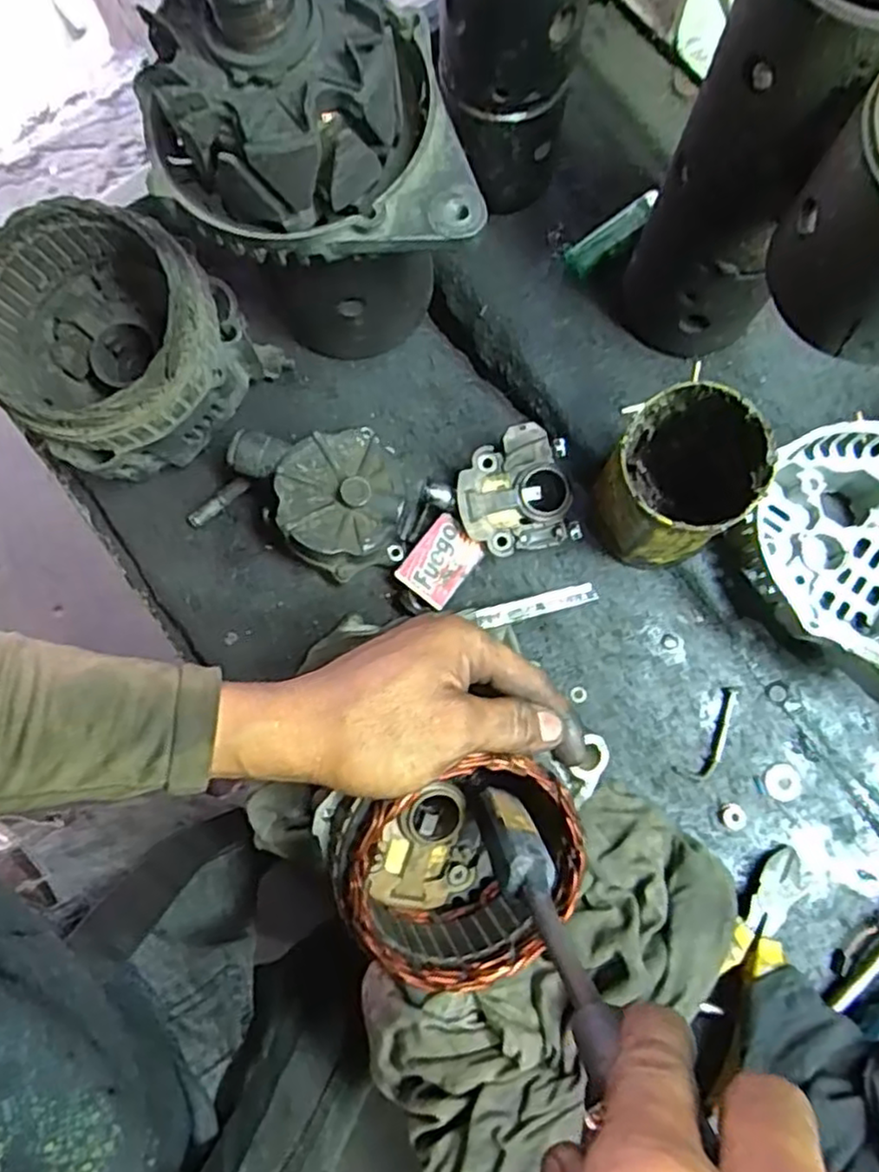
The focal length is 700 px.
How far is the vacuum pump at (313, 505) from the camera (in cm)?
43.9
